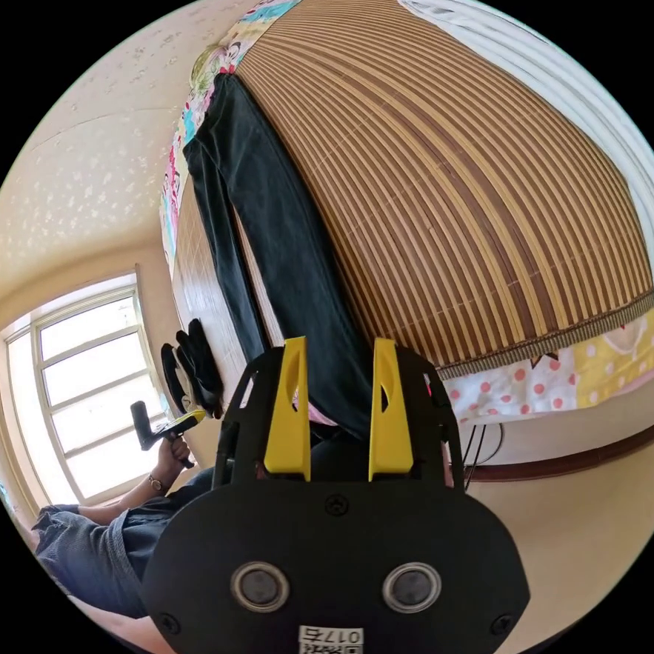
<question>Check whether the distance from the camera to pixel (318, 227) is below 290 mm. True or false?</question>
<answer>true</answer>
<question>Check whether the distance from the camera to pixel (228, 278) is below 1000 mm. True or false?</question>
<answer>true</answer>
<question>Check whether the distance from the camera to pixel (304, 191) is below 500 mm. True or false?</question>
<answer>true</answer>
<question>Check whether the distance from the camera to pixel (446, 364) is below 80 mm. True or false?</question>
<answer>false</answer>
